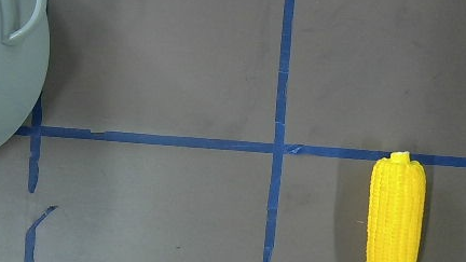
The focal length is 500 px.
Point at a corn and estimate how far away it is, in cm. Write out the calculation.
Pixel: (397, 181)
Opposite edges: (367, 245), (418, 249)
Size in the image = √((418 - 367)² + (249 - 245)²) = 51 px
Physical size ≈ 4.6 cm
Depth = focal length · physical size / size in the image = 500 · 4.6 / 51 = 45.1 cm
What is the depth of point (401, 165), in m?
0.46
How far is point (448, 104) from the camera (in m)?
0.49
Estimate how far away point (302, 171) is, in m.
0.50
